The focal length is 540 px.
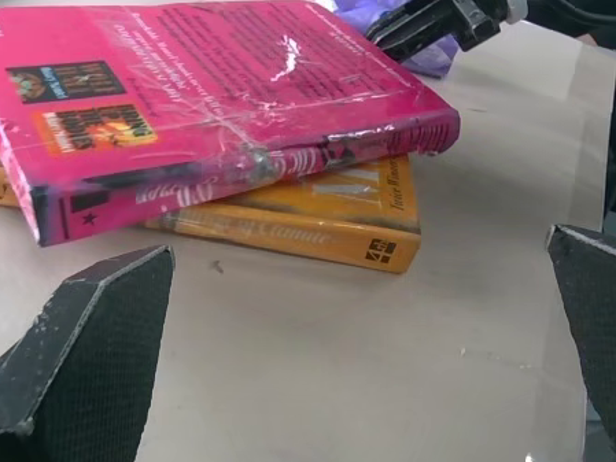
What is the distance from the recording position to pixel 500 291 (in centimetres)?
25.5

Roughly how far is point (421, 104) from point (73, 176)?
183 mm

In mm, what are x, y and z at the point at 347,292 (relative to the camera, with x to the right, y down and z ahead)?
(17, 27, 233)

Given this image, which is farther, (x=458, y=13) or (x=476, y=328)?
(x=458, y=13)

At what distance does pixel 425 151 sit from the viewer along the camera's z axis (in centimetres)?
29.4

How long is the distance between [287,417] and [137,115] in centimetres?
13.8

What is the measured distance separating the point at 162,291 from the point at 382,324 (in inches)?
5.72

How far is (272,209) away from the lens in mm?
236

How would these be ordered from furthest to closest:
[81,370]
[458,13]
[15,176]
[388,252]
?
1. [458,13]
2. [388,252]
3. [15,176]
4. [81,370]

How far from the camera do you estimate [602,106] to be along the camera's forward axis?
468 millimetres

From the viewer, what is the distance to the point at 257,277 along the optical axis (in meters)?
0.229

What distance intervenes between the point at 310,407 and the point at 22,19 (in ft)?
0.790

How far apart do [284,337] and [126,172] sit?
0.282ft

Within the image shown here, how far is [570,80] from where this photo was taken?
1.649 ft

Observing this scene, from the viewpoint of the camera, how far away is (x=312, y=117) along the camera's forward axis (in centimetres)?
26.0

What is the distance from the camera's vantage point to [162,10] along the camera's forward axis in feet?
1.053

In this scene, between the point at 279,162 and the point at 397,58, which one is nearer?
the point at 279,162

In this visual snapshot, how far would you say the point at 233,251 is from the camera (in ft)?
0.785

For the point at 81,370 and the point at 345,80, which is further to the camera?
the point at 345,80

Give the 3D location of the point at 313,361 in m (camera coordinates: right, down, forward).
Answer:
(0.002, 0.049, 0.205)

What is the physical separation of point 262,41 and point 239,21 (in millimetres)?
29

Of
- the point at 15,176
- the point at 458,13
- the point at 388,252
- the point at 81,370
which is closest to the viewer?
the point at 81,370

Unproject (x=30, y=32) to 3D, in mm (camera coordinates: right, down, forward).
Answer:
(-138, -99, 267)
